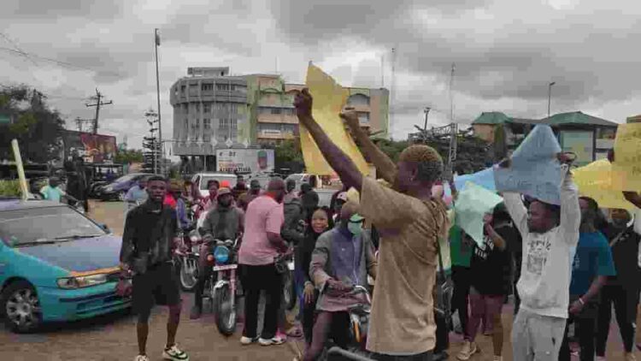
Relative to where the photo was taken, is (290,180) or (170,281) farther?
(290,180)

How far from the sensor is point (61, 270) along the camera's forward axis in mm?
6832

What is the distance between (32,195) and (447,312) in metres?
13.4

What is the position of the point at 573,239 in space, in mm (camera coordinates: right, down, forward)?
(1573, 363, 3654)

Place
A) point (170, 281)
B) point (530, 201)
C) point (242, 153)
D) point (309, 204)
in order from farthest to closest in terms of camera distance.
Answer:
point (242, 153)
point (309, 204)
point (170, 281)
point (530, 201)

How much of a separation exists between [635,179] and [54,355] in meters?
5.76

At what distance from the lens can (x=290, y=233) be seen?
6.89 meters

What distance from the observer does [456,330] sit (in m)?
7.16

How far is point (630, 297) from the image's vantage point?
577cm

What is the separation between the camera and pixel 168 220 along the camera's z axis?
5887 millimetres

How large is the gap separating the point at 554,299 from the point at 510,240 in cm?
247

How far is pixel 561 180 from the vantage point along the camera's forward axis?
3.55 m

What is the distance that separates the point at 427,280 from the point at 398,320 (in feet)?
0.76

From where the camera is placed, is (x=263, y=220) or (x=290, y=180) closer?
(x=263, y=220)

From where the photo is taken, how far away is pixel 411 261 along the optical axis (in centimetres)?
262

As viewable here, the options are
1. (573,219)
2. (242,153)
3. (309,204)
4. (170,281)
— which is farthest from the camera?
(242,153)

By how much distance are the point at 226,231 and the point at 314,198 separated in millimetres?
1488

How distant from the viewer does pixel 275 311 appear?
6.66 meters

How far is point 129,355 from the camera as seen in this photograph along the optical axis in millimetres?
6238

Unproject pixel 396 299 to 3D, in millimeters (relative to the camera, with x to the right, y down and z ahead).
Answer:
(340, 531, 2621)

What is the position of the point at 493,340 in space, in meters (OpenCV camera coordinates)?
(1.72, 1.58, 5.85)

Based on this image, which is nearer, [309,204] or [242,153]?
[309,204]

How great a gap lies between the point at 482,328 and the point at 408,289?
5200 millimetres
